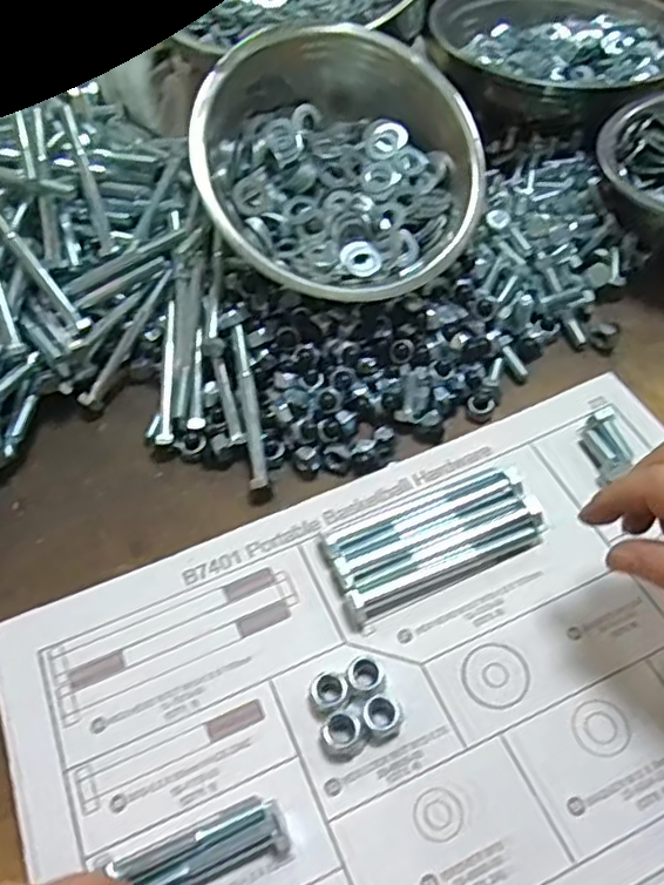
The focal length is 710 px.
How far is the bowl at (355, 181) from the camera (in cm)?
47.4
